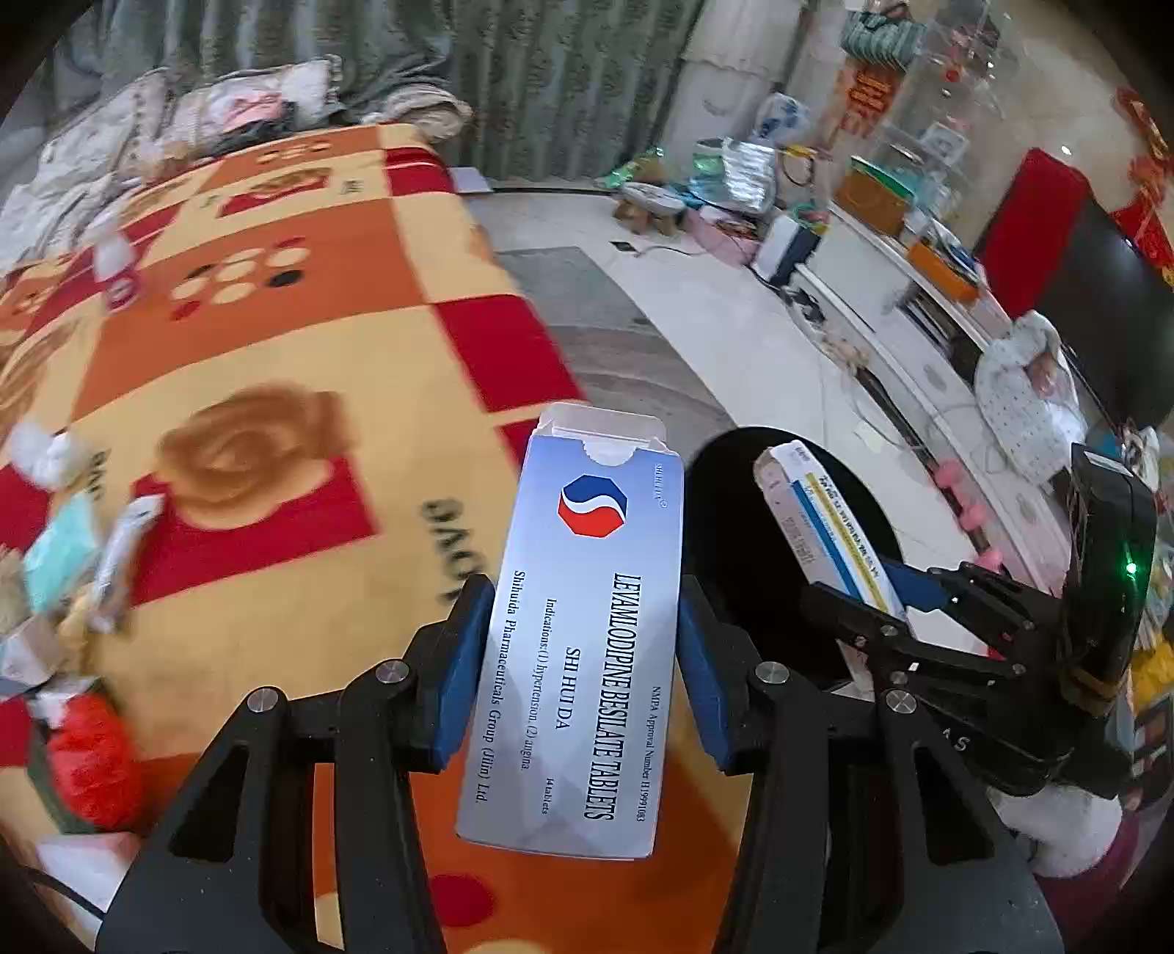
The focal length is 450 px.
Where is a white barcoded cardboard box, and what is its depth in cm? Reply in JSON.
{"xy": [564, 766], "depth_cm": 8.6}
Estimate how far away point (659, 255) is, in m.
1.548
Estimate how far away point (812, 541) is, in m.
0.170
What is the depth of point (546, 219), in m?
1.556
